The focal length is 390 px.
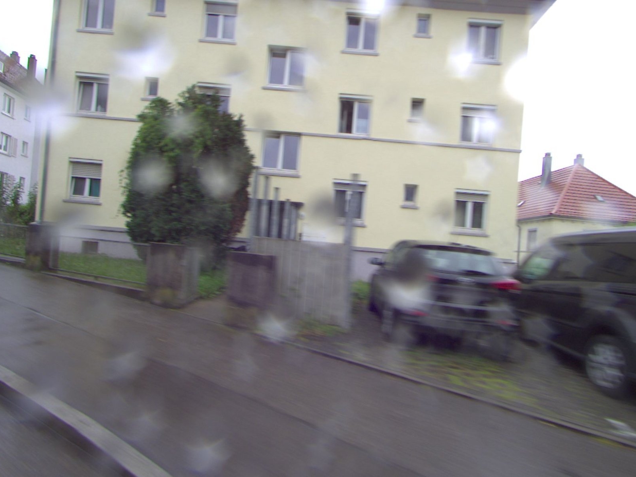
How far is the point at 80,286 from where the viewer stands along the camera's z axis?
7154 millimetres

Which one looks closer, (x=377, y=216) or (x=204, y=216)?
(x=204, y=216)

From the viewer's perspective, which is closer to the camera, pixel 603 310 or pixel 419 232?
pixel 603 310

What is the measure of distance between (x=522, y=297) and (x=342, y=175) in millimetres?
8939

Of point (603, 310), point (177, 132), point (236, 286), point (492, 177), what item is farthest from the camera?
point (492, 177)

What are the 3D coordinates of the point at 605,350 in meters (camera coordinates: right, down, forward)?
(3.13, 1.17, 4.14)

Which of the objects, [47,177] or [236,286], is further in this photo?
[47,177]

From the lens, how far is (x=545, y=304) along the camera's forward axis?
5421 mm

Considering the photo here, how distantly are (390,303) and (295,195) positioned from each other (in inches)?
329

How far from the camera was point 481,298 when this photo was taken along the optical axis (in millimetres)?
4888

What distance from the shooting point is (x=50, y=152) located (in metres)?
13.5

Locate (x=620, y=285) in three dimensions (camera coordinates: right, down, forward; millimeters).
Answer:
(3258, 489, 4102)

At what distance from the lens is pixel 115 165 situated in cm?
1348

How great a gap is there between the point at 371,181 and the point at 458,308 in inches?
340

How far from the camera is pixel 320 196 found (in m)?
13.1

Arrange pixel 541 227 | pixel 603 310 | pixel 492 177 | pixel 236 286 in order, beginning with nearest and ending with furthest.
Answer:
pixel 603 310 < pixel 236 286 < pixel 492 177 < pixel 541 227

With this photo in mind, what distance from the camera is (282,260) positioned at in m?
5.83

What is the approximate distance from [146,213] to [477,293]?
25.0 ft

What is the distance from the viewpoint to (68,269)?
326 inches

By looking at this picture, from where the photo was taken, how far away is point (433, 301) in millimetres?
4916

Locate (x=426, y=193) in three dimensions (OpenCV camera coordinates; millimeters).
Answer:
(3645, -1447, 13018)

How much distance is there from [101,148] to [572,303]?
14097 mm

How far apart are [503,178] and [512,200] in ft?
2.54
